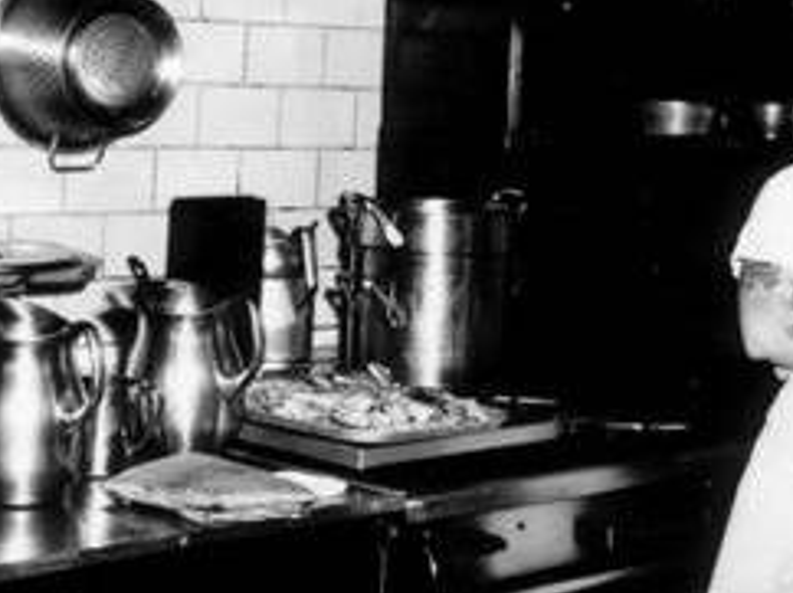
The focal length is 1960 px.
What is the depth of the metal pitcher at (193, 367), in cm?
382.2
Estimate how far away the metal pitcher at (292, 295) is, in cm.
464.1
